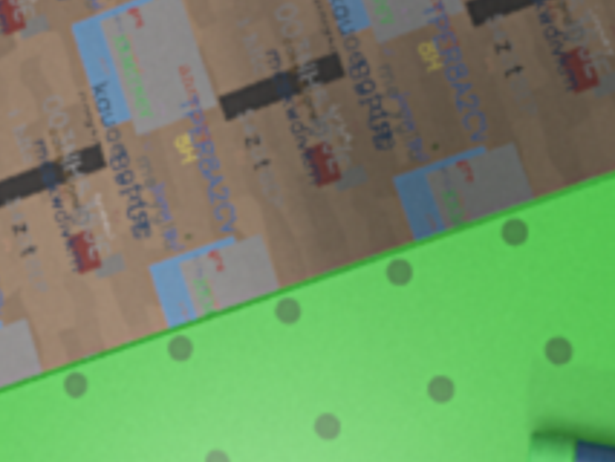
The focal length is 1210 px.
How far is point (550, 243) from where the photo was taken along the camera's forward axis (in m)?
0.368

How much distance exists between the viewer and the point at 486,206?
114.9 centimetres

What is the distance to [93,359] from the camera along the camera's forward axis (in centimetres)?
39.8

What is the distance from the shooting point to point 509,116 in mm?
1143
